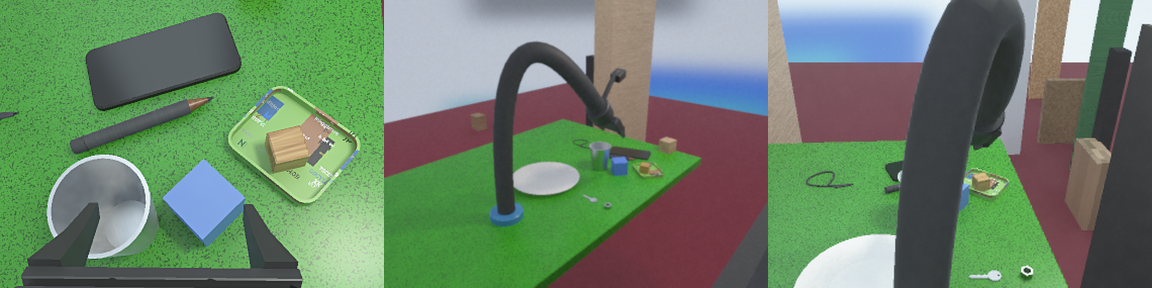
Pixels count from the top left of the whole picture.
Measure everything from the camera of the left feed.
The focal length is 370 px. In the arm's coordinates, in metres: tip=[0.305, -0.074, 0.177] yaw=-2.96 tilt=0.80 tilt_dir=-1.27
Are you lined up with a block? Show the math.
Block: pixel (205, 202)
Where the gripper would land if lowered straight down: (199, 247)
Error right in the image ≈ 0.009 m
Error up in the image ≈ 0.030 m
Image right, in the arm's axes = (cos(yaw), sin(yaw)) = (cos(-2.96), sin(-2.96)) = (-0.984, -0.181)
Image up, in the arm's axes = (-sin(yaw), cos(yaw)) = (0.181, -0.984)
Move = error right · image right + error up · image up = 0.009 · (-0.984, -0.181) + 0.030 · (0.181, -0.984) = (-0.003, -0.031) m
New position = tip + move = (0.305, -0.074) + (-0.003, -0.031) = (0.302, -0.105) m
Distance to move = √((-0.003)² + (-0.031)²) = 0.031 m
Lined up (within 0.02 m)? 0.031 ≥ 0.02, so no
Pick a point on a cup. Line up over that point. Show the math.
Cup: pixel (113, 200)
Where the gripper would land if lowered straight down: (199, 247)
Error right in the image ≈ -0.079 m
Error up in the image ≈ 0.042 m
Image right, in the arm's axes = (cos(yaw), sin(yaw)) = (cos(-2.96), sin(-2.96)) = (-0.984, -0.181)
Image up, in the arm's axes = (-sin(yaw), cos(yaw)) = (0.181, -0.984)
Move = error right · image right + error up · image up = -0.079 · (-0.984, -0.181) + 0.042 · (0.181, -0.984) = (0.085, -0.027) m
New position = tip + move = (0.305, -0.074) + (0.085, -0.027) = (0.390, -0.101) m
Distance to move = √(0.085² + (-0.027)²) = 0.089 m
Already lined up (within 0.02 m)? 0.089 ≥ 0.02, so no
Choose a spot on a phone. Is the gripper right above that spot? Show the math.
Phone: pixel (162, 62)
Where the gripper would land if lowered straight down: (199, 247)
Error right in the image ≈ -0.040 m
Error up in the image ≈ 0.191 m
Image right, in the arm's axes = (cos(yaw), sin(yaw)) = (cos(-2.96), sin(-2.96)) = (-0.984, -0.181)
Image up, in the arm's axes = (-sin(yaw), cos(yaw)) = (0.181, -0.984)
Move = error right · image right + error up · image up = -0.040 · (-0.984, -0.181) + 0.191 · (0.181, -0.984) = (0.074, -0.181) m
New position = tip + move = (0.305, -0.074) + (0.074, -0.181) = (0.379, -0.255) m
Distance to move = √(0.074² + (-0.181)²) = 0.196 m
Lined up (within 0.02 m)? 0.196 ≥ 0.02, so no
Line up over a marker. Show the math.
Marker: pixel (136, 124)
Where the gripper would land if lowered straight down: (199, 247)
Error right in the image ≈ -0.061 m
Error up in the image ≈ 0.118 m
Image right, in the arm's axes = (cos(yaw), sin(yaw)) = (cos(-2.96), sin(-2.96)) = (-0.984, -0.181)
Image up, in the arm's axes = (-sin(yaw), cos(yaw)) = (0.181, -0.984)
Move = error right · image right + error up · image up = -0.061 · (-0.984, -0.181) + 0.118 · (0.181, -0.984) = (0.081, -0.105) m
New position = tip + move = (0.305, -0.074) + (0.081, -0.105) = (0.386, -0.179) m
Distance to move = √(0.081² + (-0.105)²) = 0.133 m
Already lined up (within 0.02 m)? 0.133 ≥ 0.02, so no
